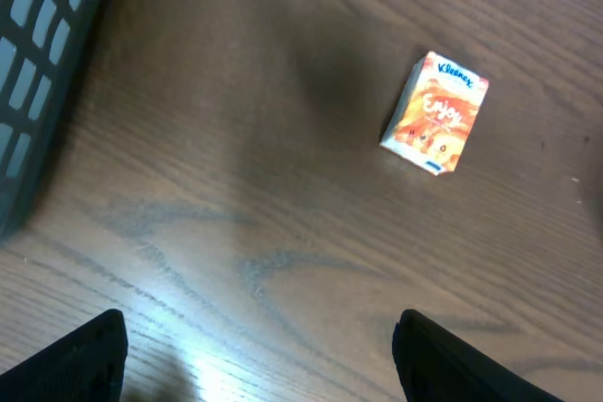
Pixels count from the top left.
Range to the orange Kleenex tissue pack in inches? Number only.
9.9

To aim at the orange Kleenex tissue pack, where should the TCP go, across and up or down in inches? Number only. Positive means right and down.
5.2, -1.2

